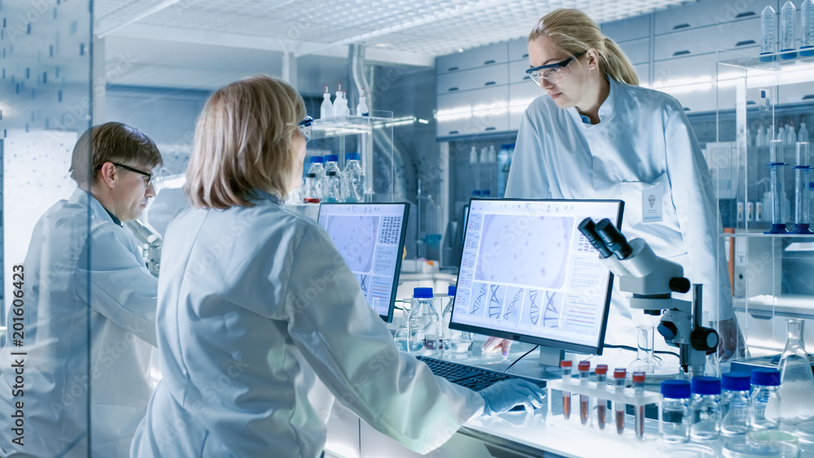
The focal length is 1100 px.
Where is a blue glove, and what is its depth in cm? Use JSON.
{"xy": [510, 395], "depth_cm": 214.4}
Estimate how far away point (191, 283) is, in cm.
201.4
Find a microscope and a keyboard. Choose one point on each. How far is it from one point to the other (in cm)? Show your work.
Microscope: pixel (656, 291), depth ~ 211.0 cm
Keyboard: pixel (470, 374), depth ~ 235.3 cm
Gap across the image ~ 39.5 cm
Depth gap = 235.3 - 211.0 = 24.3 cm
Distance = sqrt(gap across the image**2 + depth gap**2) = sqrt(39.5**2 + 24.3**2) = 46.4 cm
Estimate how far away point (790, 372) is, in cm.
201.5
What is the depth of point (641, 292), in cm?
211.3
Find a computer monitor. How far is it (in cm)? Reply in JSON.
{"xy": [534, 273], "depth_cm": 239.4}
